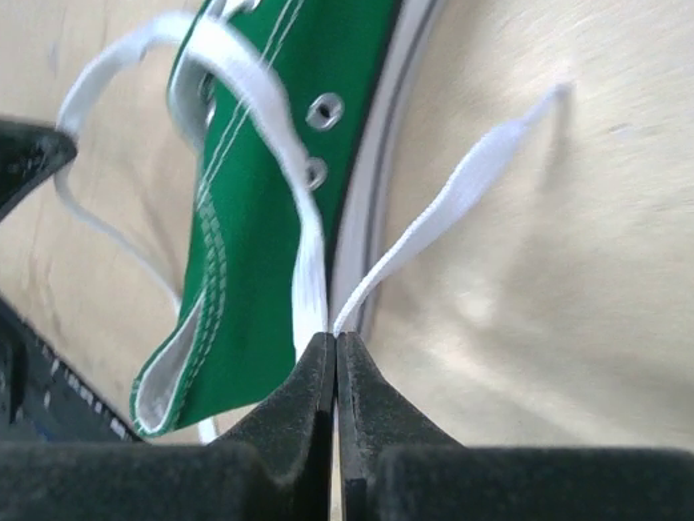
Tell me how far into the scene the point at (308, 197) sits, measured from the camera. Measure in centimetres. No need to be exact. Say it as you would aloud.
sixteen centimetres

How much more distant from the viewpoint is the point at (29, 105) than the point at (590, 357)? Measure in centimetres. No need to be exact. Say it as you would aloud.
eighteen centimetres

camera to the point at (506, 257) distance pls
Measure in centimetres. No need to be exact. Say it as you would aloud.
seventeen centimetres

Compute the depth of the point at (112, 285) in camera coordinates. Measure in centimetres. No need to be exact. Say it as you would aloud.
thirty-one centimetres

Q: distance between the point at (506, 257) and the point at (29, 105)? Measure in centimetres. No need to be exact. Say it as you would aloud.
thirty centimetres

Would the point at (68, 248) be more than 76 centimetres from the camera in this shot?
no

